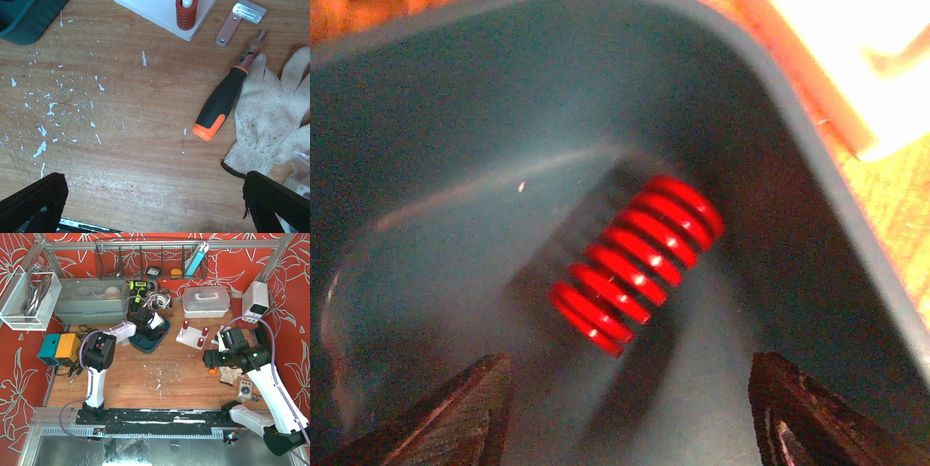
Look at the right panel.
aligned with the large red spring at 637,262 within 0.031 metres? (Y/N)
Y.
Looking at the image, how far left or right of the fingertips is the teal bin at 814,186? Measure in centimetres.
Right: 3.7 centimetres.
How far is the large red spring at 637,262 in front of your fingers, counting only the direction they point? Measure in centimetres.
About 2.6 centimetres.
